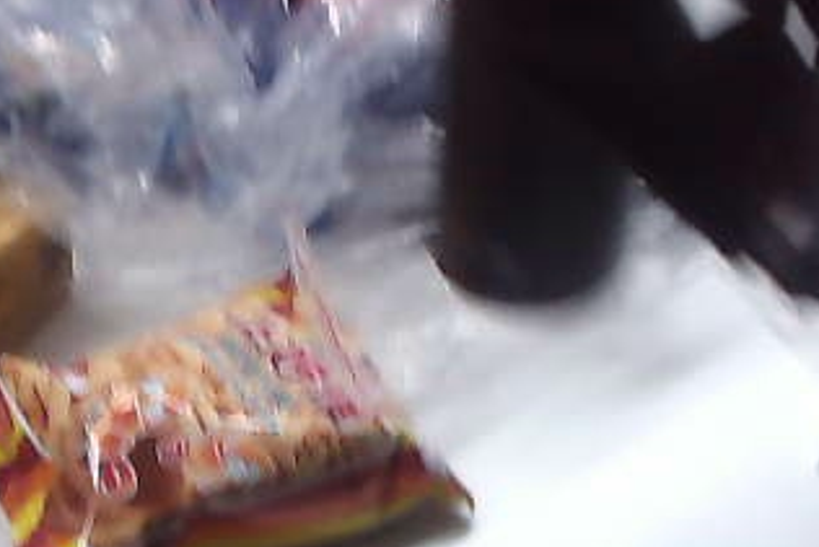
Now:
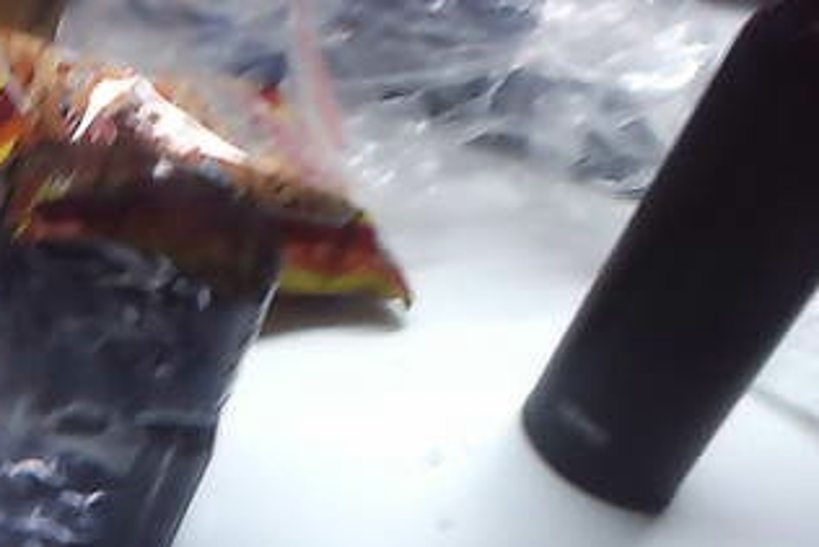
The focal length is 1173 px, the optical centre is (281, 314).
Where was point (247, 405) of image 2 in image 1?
out of view
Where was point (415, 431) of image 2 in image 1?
out of view
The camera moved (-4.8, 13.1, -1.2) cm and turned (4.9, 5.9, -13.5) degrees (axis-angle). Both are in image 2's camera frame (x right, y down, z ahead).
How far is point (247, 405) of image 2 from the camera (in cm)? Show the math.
Same point in image 1: out of view, so can't triangulate
Estimated depth ≈ 40.9 cm
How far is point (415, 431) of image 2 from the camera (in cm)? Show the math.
Same point in image 1: out of view, so can't triangulate
Estimated depth ≈ 42.9 cm
